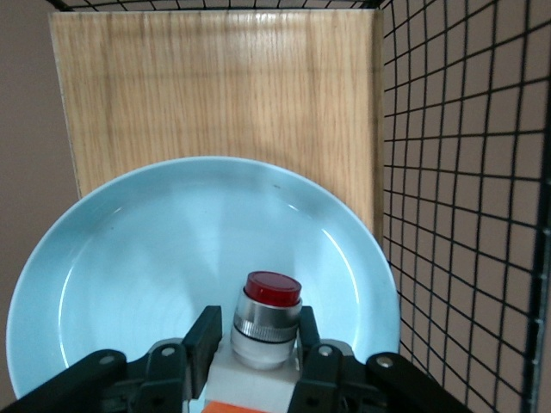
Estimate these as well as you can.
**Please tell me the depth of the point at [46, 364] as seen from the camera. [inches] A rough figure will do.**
Looks like 6 inches.

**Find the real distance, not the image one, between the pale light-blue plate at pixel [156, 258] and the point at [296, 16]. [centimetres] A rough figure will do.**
The distance is about 13 centimetres.

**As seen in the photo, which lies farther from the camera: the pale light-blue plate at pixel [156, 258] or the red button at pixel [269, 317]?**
That would be the pale light-blue plate.

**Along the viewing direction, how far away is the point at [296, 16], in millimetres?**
Approximately 154 millimetres.

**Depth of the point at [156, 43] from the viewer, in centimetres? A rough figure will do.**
It's about 15 centimetres away.

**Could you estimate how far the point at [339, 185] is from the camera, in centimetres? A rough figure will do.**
It's about 17 centimetres away.

